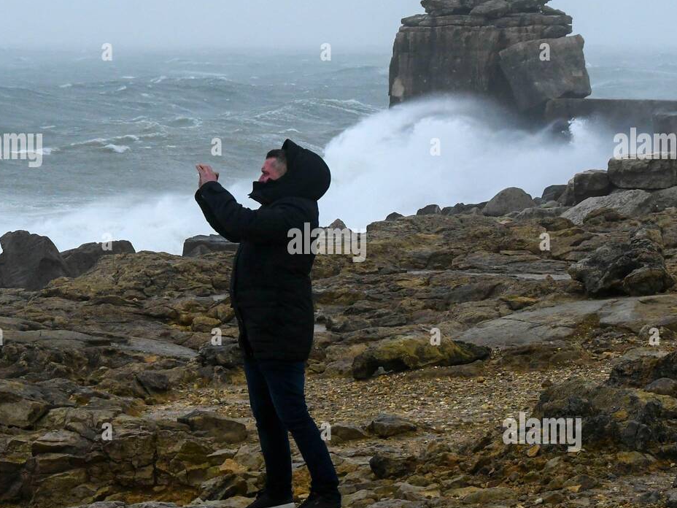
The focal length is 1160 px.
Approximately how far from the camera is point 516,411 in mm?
7501

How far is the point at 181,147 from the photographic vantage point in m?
48.3

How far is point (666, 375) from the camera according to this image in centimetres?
752

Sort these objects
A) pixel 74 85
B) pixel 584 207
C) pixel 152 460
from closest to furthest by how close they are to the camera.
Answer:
1. pixel 152 460
2. pixel 584 207
3. pixel 74 85

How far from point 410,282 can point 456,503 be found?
722 cm

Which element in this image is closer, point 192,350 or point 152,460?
point 152,460

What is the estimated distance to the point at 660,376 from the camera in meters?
7.51

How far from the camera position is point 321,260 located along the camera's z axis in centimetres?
1398

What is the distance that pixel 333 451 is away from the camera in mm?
7033

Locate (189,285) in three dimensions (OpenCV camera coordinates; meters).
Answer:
(-1.67, 0.36, 12.93)

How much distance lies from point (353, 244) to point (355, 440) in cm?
765

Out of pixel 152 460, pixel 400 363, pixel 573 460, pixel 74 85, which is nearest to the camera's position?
pixel 573 460

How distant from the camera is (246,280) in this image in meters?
5.15

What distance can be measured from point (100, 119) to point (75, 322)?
48.5m

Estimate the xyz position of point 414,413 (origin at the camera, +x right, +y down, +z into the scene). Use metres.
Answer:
(0.52, 1.09, 7.91)

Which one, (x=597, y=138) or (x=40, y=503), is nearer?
(x=40, y=503)

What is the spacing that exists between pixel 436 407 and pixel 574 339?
1789 mm

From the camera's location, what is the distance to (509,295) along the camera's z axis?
11223 millimetres

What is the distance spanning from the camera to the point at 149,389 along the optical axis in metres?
9.08

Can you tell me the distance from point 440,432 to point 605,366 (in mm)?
1799

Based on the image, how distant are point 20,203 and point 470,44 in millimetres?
21620

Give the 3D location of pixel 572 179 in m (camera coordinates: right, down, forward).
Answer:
(3.79, -1.20, 18.80)
